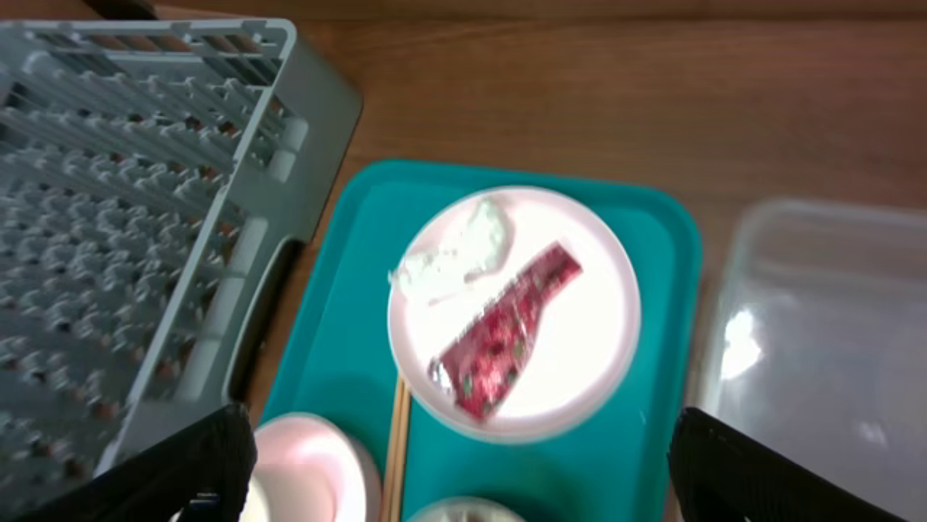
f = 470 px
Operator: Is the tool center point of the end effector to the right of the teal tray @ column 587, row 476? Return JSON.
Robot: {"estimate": false}
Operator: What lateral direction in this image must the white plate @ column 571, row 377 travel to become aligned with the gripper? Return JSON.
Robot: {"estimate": "left"}
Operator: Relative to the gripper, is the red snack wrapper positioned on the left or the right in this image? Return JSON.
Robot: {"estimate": "right"}
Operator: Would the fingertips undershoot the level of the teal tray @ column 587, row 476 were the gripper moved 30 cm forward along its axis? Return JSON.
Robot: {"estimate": false}
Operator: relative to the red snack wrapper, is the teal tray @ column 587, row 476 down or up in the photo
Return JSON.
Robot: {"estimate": "down"}
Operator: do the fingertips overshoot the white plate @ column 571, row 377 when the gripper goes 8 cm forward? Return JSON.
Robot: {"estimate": false}
